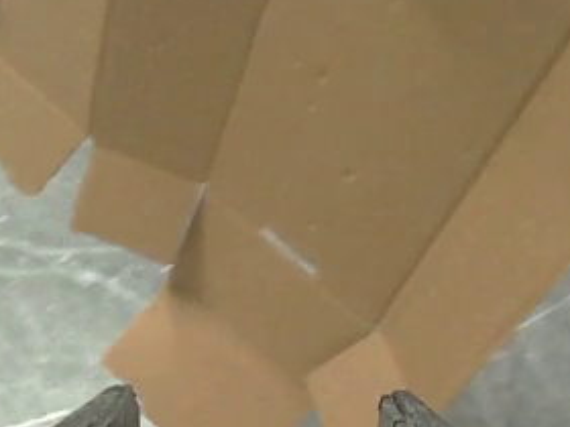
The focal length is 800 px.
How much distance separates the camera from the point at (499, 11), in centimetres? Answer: about 22.2 cm
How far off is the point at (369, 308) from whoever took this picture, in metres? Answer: about 0.299 m
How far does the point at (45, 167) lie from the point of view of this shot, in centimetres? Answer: about 34.2 cm
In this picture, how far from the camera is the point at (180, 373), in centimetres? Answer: about 35.1 cm
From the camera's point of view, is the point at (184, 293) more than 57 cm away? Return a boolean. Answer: false
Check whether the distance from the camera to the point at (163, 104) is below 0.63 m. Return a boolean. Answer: true
